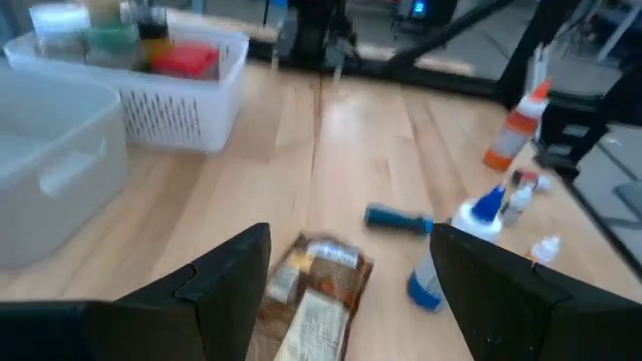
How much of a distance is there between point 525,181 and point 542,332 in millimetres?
396

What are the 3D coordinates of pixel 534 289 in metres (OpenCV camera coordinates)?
(0.041, 0.020, 0.062)

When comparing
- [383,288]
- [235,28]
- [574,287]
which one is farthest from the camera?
[235,28]

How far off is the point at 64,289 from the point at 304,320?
0.168 metres

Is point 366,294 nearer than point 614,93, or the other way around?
point 366,294

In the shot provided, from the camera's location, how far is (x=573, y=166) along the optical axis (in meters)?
0.452

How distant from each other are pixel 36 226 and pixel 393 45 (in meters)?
3.666

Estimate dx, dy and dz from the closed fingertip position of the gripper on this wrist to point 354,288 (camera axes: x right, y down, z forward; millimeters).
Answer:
(13, 59, 133)

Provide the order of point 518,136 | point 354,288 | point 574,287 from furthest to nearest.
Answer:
point 518,136 > point 354,288 > point 574,287

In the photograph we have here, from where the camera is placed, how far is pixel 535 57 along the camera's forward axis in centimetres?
52.5

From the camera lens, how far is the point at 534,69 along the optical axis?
0.525 m

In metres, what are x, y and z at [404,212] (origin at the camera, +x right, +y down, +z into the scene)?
(0.084, 0.030, 0.338)

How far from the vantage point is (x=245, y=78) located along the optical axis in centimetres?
50.4

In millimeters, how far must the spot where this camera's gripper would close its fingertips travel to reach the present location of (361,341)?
155

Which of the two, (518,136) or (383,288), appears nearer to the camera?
(383,288)

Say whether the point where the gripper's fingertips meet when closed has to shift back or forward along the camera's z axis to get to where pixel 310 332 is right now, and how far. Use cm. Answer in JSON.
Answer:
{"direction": "forward", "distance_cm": 11.4}

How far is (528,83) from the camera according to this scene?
53.4cm

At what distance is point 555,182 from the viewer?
1.410 ft

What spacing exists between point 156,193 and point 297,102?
243 millimetres

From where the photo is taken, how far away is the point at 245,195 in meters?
0.319

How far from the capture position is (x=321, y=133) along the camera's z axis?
422mm

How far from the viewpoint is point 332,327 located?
0.226 m

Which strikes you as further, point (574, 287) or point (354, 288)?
point (354, 288)

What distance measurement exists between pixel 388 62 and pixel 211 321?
0.568 m

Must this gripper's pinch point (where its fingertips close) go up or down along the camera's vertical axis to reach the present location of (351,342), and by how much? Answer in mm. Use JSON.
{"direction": "down", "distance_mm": 94}

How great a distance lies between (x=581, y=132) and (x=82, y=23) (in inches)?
30.88

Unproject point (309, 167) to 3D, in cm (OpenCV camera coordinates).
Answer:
(-1.6, -1.7, 36.6)
